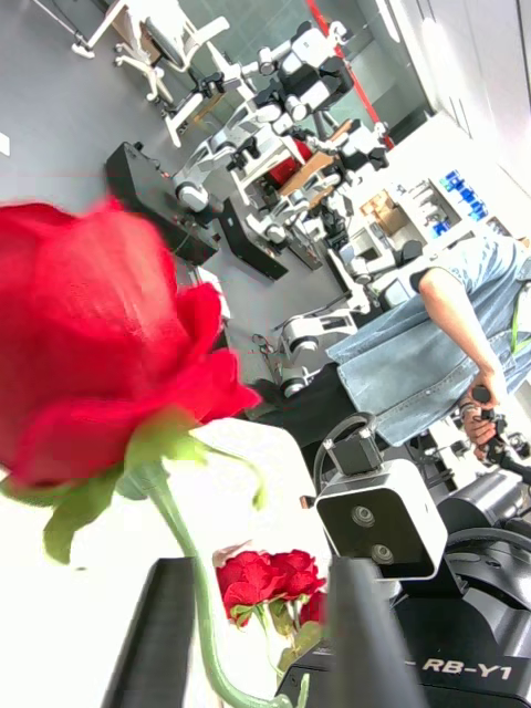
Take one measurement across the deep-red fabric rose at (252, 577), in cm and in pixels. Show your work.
Real size ≈ 7.3 cm
Endpoints: (223, 596), (271, 566)
Size in pixels = √((271 − 223)² + (596 − 566)²) = 57 px
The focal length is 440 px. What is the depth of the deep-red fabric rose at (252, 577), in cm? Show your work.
Depth = focal length × real size / size in pixels = 440 × 7.3 / 57 = 56.4 cm
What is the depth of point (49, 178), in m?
2.159
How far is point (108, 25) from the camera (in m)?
4.217
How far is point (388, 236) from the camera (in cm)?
579.9
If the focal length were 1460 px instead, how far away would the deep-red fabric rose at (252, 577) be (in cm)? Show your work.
Depth = focal length × real size / size in pixels = 1460 × 7.3 / 57 = 187.0 cm
